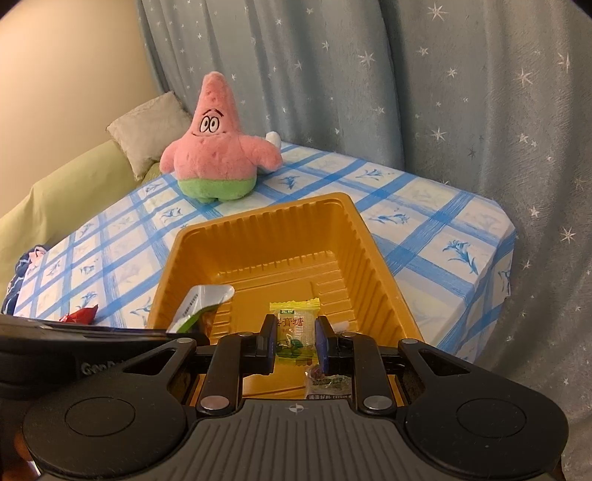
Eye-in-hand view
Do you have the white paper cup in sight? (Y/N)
N.
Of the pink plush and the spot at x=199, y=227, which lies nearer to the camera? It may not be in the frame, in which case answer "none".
The spot at x=199, y=227.
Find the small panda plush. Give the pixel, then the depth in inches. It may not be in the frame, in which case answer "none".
none
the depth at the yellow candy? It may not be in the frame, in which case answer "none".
5.4 in.
